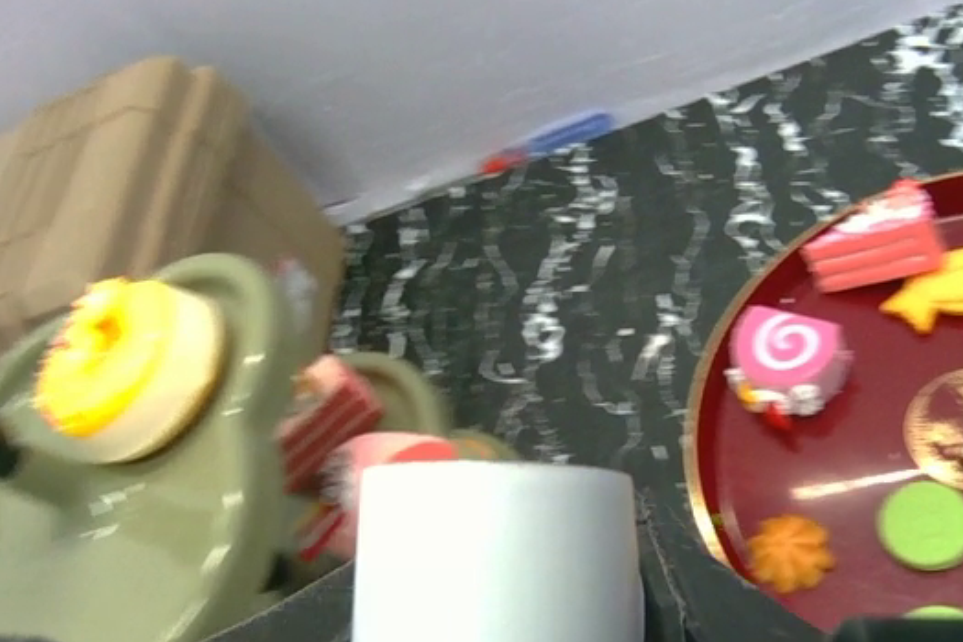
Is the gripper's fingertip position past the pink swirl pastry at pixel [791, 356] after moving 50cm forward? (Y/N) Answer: Y.
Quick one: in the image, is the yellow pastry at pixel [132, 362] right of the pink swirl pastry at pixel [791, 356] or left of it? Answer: left
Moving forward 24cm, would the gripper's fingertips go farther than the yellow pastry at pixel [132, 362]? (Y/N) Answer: Y.
